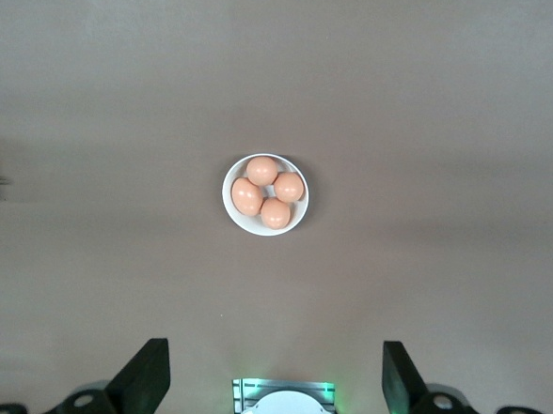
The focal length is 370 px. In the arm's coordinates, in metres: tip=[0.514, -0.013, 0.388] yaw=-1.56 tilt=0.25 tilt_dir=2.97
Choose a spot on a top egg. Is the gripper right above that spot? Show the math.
Top egg: at (261, 168)
Where the gripper would land: (304, 163)
Offset right in the picture ≈ -0.055 m
Offset up in the picture ≈ 0.005 m
Picture right, in the arm's axes = (cos(yaw), sin(yaw)) = (cos(-1.56), sin(-1.56)) = (0.011, -1.000)
Picture up, in the arm's axes = (-sin(yaw), cos(yaw)) = (1.000, 0.011)
Move = offset right × picture right + offset up × picture up = -0.055 × (0.011, -1.000) + 0.005 × (1.000, 0.011) = (0.004, 0.055) m
Target = tip + move = (0.514, -0.013) + (0.004, 0.055) = (0.518, 0.042) m
Distance to move = √(0.004² + 0.055²) = 0.055 m
Lined up (within 0.02 m)? 0.055 ≥ 0.02, so no
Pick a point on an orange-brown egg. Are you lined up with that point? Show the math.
Orange-brown egg: at (289, 184)
Where the gripper would land: (304, 163)
Offset right in the picture ≈ -0.019 m
Offset up in the picture ≈ -0.018 m
Picture right, in the arm's axes = (cos(yaw), sin(yaw)) = (cos(-1.56), sin(-1.56)) = (0.011, -1.000)
Picture up, in the arm's axes = (-sin(yaw), cos(yaw)) = (1.000, 0.011)
Move = offset right × picture right + offset up × picture up = -0.019 × (0.011, -1.000) + (-0.018) × (1.000, 0.011) = (-0.018, 0.019) m
Target = tip + move = (0.514, -0.013) + (-0.018, 0.019) = (0.496, 0.006) m
Distance to move = √((-0.018)² + 0.019²) = 0.026 m
Lined up (within 0.02 m)? 0.026 ≥ 0.02, so no
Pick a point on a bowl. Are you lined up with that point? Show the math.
Bowl: at (251, 224)
Where the gripper would land: (304, 163)
Offset right in the picture ≈ -0.077 m
Offset up in the picture ≈ -0.082 m
Picture right, in the arm's axes = (cos(yaw), sin(yaw)) = (cos(-1.56), sin(-1.56)) = (0.011, -1.000)
Picture up, in the arm's axes = (-sin(yaw), cos(yaw)) = (1.000, 0.011)
Move = offset right × picture right + offset up × picture up = -0.077 × (0.011, -1.000) + (-0.082) × (1.000, 0.011) = (-0.083, 0.076) m
Target = tip + move = (0.514, -0.013) + (-0.083, 0.076) = (0.431, 0.063) m
Distance to move = √((-0.083)² + 0.076²) = 0.113 m
Lined up (within 0.02 m)? 0.113 ≥ 0.02, so no
